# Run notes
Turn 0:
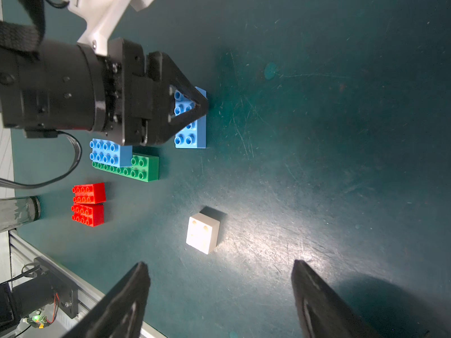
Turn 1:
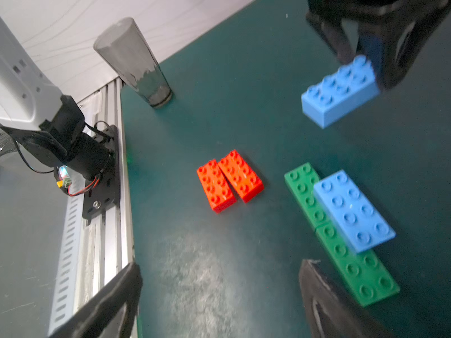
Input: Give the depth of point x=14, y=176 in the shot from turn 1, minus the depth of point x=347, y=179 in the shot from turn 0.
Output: 29.1 cm
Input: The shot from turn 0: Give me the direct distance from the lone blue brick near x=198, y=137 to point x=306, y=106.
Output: 11.5 cm
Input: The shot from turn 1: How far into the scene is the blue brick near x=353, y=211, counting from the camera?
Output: 18.4 cm
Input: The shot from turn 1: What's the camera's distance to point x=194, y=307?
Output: 21.2 cm
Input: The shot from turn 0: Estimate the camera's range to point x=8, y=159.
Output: 54.0 cm
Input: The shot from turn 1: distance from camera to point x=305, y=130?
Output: 28.4 cm
